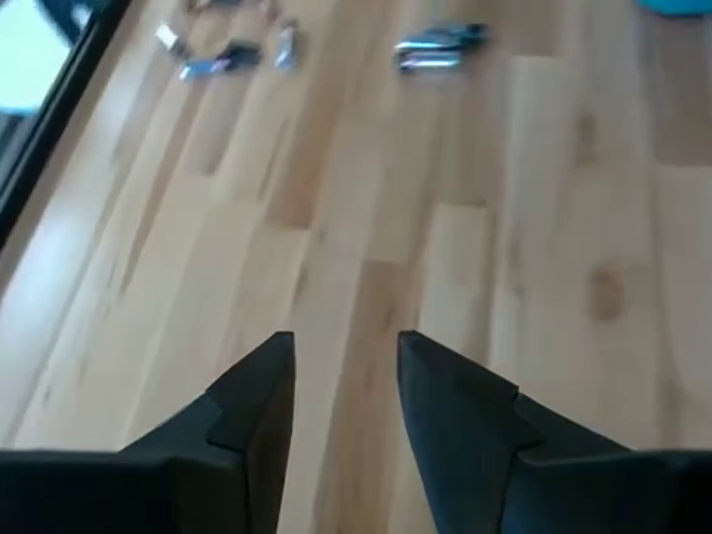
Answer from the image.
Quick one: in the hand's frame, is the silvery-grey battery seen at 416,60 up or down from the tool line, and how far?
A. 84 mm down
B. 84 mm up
B

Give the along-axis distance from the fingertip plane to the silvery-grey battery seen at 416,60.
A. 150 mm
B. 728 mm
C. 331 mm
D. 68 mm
C

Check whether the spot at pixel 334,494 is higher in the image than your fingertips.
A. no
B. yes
A

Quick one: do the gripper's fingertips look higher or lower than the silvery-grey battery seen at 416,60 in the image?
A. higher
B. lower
B

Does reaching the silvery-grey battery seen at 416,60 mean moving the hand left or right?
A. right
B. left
A

